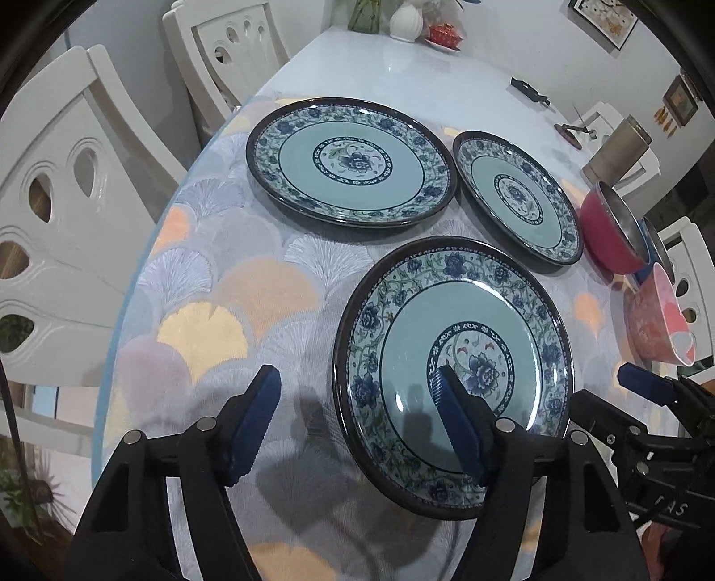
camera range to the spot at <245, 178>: 7 inches.
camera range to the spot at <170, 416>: 5 inches.
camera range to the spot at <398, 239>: 7 inches.
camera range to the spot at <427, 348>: 6 inches.
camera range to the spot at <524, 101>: 18 inches.
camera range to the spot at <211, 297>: 6 inches.
